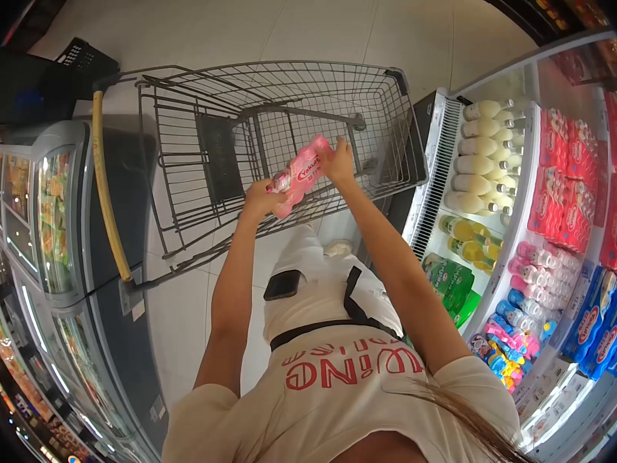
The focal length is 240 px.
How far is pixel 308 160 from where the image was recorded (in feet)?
1.76

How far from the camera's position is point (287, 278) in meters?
0.55

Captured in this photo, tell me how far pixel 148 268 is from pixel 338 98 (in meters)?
1.54

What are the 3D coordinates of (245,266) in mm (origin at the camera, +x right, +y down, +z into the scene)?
(-113, 64, 417)

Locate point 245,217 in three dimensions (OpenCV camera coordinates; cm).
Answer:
(-11.5, -2.5, 42.6)

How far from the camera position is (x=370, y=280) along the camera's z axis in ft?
1.81

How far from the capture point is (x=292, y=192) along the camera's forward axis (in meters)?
0.55

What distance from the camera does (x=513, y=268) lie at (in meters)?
0.53

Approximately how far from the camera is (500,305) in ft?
1.87

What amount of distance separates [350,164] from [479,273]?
824mm

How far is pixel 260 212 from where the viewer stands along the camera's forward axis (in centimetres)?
44.8

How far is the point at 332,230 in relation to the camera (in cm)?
130.1

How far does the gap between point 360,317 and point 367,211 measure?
188 mm

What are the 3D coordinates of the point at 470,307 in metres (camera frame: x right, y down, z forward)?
(0.655, 0.307, 0.761)

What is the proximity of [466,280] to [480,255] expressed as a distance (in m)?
0.11

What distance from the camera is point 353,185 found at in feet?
1.51

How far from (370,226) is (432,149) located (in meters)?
0.65
